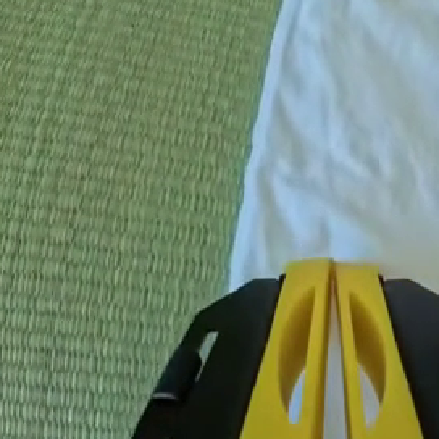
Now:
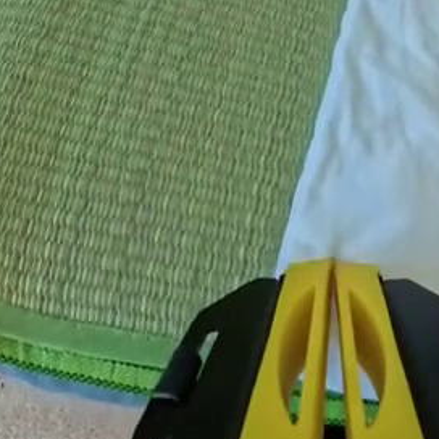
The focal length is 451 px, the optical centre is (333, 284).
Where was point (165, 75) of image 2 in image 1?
[56, 234]
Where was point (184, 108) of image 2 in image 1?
[81, 272]
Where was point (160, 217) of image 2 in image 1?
[71, 397]
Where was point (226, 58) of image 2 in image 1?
[121, 203]
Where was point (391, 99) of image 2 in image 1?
[313, 222]
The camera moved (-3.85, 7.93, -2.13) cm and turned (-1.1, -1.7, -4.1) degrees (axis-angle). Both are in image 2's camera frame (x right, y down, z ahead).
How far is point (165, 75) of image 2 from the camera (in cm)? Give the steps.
In image 1: (56, 234)
Lens distortion: too large to triangulate
Estimated depth ≈ 23.2 cm
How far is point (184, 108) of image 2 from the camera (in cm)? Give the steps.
In image 1: (81, 272)
Lens distortion: too large to triangulate
Estimated depth ≈ 23.5 cm
